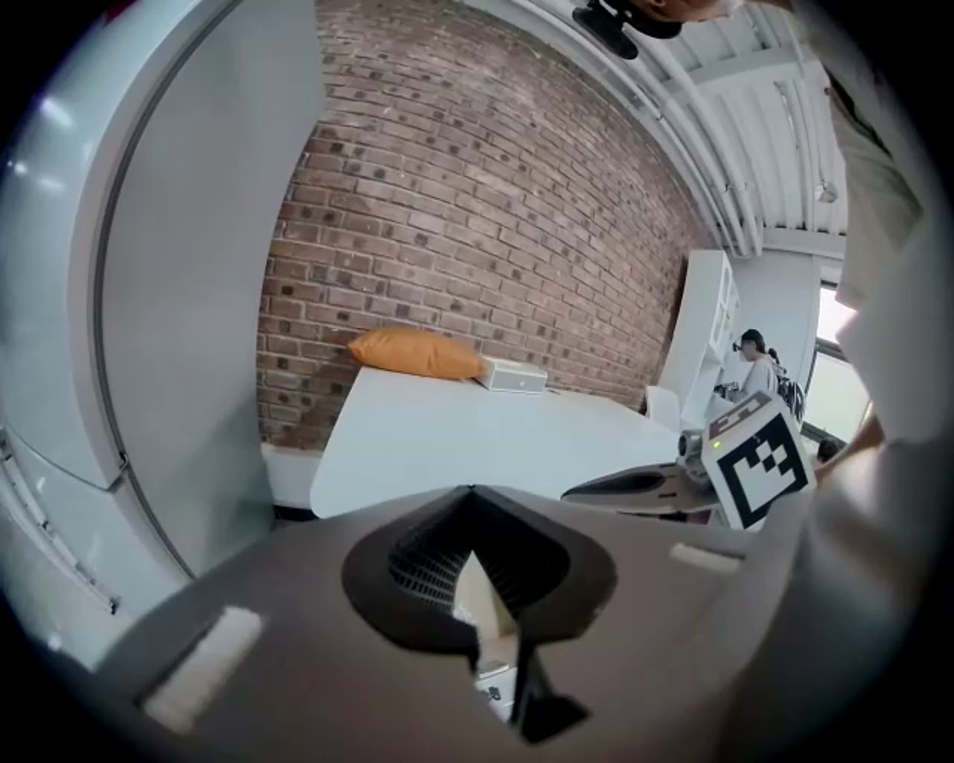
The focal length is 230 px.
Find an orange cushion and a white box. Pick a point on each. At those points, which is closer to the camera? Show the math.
Orange cushion: at (395, 347), depth ~ 56.4 cm
White box: at (501, 374), depth ~ 69.4 cm
Depths: 56.4 < 69.4
Answer: orange cushion
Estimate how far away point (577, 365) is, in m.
1.06
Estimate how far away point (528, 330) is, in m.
0.89
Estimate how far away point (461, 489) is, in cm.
10.3
